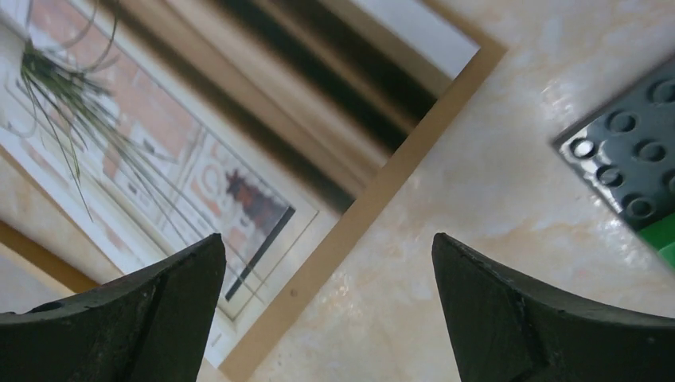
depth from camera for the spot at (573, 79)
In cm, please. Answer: 14.8
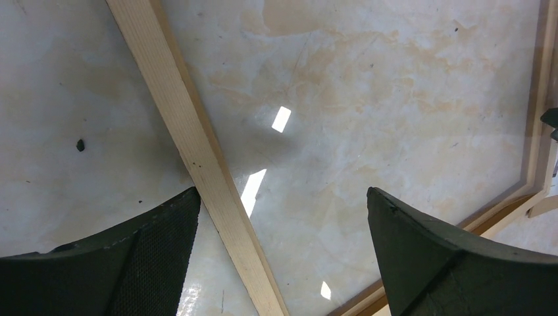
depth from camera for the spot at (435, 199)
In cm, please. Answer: 25.9
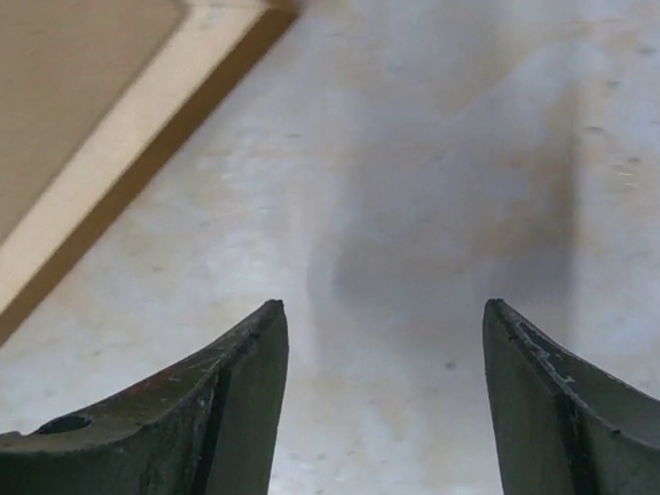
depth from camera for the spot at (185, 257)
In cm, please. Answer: 17.9
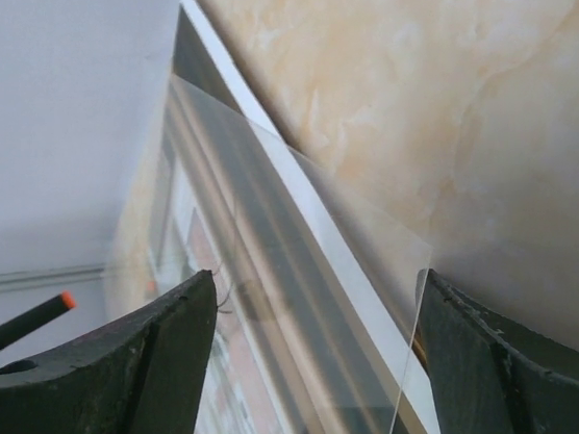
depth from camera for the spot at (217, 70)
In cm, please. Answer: 29.6
